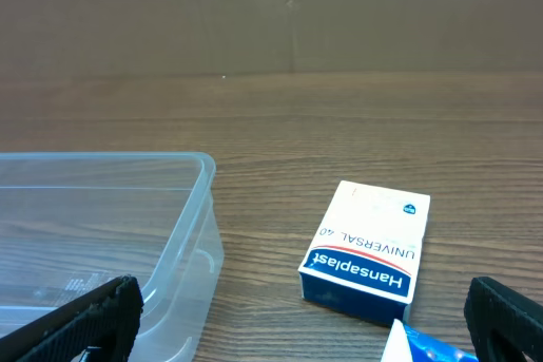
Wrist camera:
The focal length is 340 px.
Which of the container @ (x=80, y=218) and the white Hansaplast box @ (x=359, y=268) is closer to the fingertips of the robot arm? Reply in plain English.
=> The answer is the white Hansaplast box.
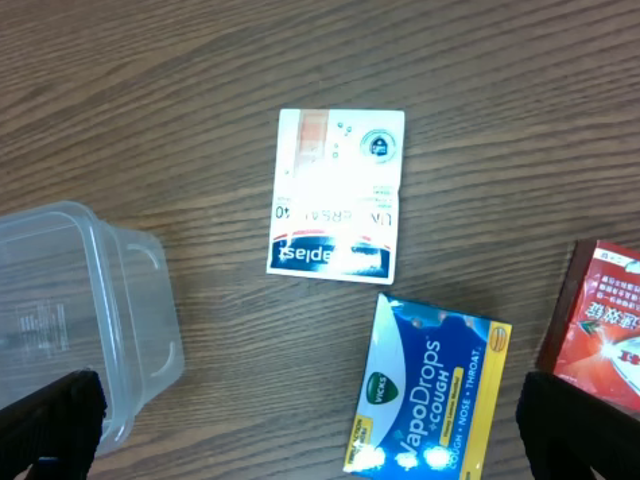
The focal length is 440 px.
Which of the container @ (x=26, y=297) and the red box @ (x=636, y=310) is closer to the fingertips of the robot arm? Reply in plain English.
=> The answer is the red box.
